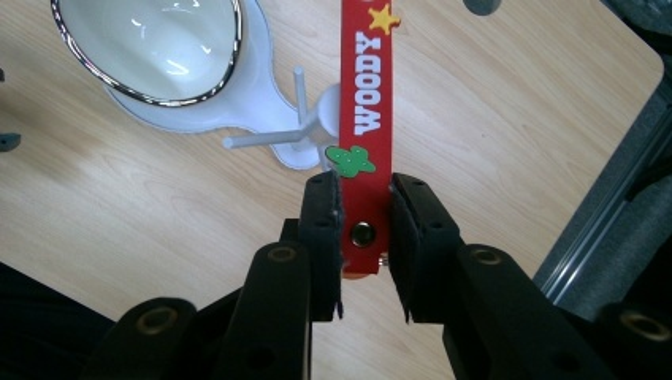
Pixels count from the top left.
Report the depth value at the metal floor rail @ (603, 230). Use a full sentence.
The range from the camera to the metal floor rail @ (603, 230) is 1195 mm.
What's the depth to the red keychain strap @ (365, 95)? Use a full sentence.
In this image, the depth of the red keychain strap @ (365, 95) is roughly 96 mm.
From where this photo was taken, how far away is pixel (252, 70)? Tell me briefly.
The z-distance from the camera to pixel (252, 70) is 338 mm.
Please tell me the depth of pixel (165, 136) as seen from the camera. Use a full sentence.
The estimated depth of pixel (165, 136) from the camera is 343 mm.
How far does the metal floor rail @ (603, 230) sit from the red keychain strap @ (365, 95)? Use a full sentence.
The distance from the red keychain strap @ (365, 95) to the metal floor rail @ (603, 230) is 1449 mm.
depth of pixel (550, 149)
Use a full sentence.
The distance from the camera to pixel (550, 149) comes out to 413 mm.
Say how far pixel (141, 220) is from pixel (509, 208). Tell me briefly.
The distance from pixel (141, 220) to pixel (509, 208) is 410 mm.
